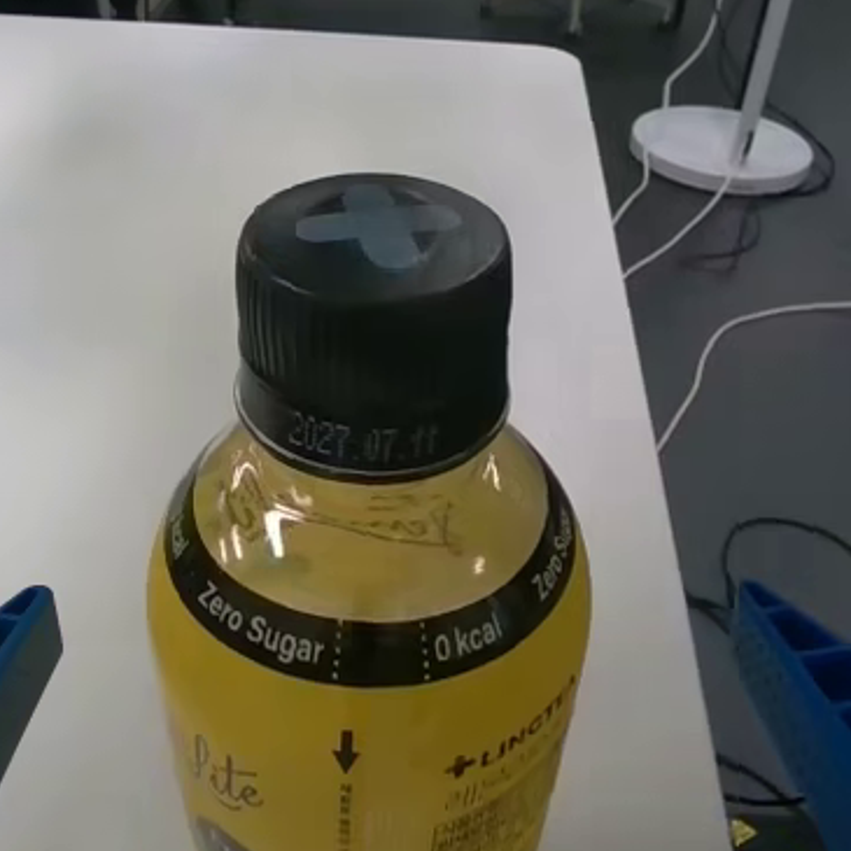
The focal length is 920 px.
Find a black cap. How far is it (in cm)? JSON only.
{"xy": [355, 327], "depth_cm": 9.1}
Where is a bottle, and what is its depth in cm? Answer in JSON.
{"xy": [369, 642], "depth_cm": 10.4}
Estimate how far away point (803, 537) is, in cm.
132.4
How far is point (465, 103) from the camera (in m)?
0.679
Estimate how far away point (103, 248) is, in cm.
49.7
